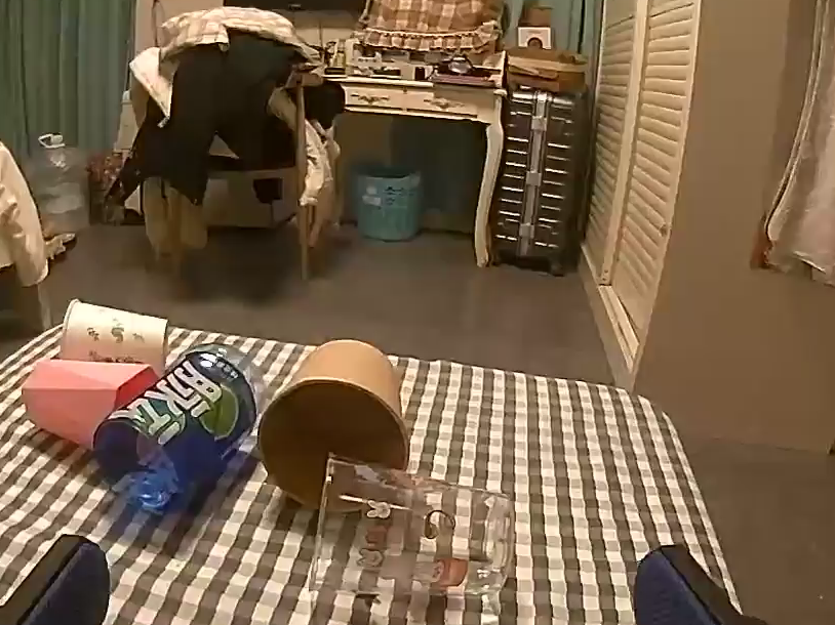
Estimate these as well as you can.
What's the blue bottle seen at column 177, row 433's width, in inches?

2.6 in.

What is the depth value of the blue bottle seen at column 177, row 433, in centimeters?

34.1 cm.

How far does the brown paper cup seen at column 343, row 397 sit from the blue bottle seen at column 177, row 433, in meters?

0.104 m.

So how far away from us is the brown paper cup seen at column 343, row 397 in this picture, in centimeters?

38.7 cm.

